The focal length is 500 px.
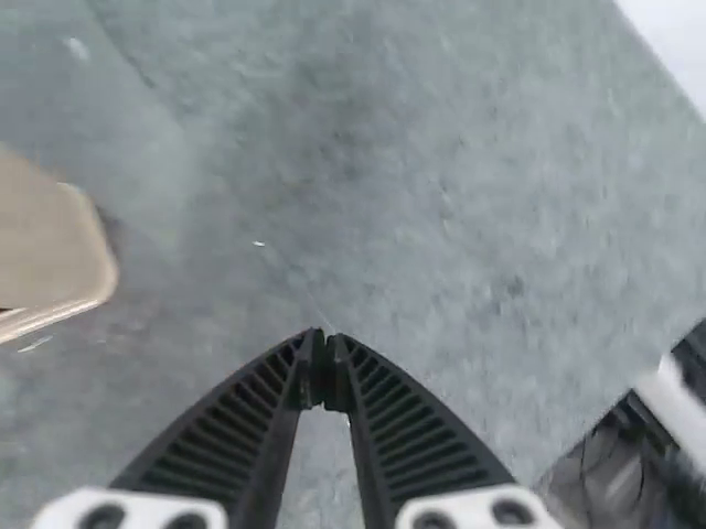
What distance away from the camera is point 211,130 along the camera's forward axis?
11.77 inches

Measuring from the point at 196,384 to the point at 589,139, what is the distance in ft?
0.987

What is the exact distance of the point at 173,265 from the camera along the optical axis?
0.286 meters

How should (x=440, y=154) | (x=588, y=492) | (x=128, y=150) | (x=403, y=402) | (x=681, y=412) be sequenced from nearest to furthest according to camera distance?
(x=403, y=402), (x=128, y=150), (x=440, y=154), (x=681, y=412), (x=588, y=492)

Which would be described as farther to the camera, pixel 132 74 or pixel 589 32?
pixel 589 32

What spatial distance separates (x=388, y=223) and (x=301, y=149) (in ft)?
0.232

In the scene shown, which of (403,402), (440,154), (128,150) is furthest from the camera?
(440,154)

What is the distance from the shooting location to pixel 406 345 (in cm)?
30.5

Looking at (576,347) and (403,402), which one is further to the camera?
(576,347)

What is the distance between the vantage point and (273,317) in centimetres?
29.2

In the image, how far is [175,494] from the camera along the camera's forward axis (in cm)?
7.8

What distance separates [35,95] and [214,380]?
0.192 metres

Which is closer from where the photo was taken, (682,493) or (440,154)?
(440,154)

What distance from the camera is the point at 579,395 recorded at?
1.056ft

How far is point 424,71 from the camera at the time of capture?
329 millimetres

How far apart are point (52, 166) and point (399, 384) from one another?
0.862 feet

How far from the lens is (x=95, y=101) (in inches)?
11.38

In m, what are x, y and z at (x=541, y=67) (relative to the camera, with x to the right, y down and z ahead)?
(0.123, -0.137, 0.346)

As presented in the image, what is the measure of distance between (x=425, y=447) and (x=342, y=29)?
297 mm

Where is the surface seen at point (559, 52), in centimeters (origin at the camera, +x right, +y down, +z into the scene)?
(13.7, -14.9, 35.0)

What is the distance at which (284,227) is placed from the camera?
30.0 centimetres

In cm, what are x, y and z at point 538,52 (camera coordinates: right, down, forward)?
(12.1, -14.8, 34.7)

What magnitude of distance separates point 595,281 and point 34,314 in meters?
0.334
